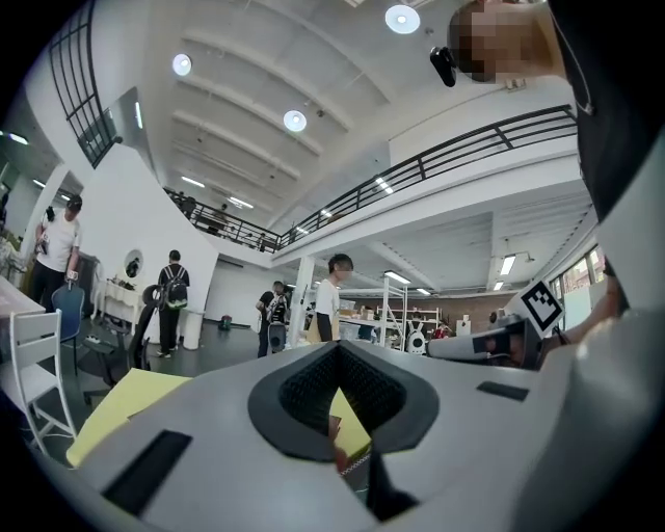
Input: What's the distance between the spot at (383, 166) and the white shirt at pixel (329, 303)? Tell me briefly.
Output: 5.42 m
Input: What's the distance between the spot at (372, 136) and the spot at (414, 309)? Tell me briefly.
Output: 6.46 m
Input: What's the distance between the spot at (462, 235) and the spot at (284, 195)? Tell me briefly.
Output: 7.14 m
